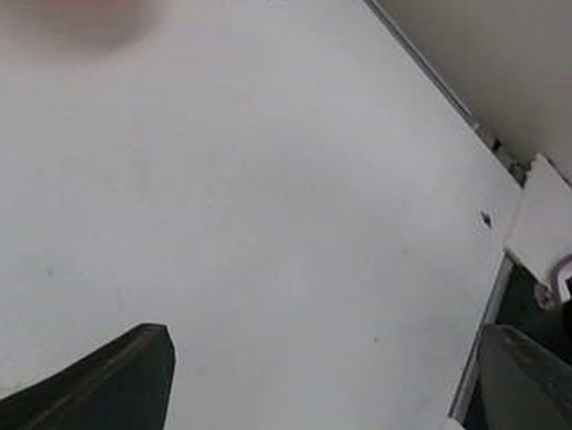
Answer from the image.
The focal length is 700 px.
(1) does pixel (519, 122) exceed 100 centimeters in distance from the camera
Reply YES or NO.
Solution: NO
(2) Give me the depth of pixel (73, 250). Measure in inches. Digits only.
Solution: 13.7
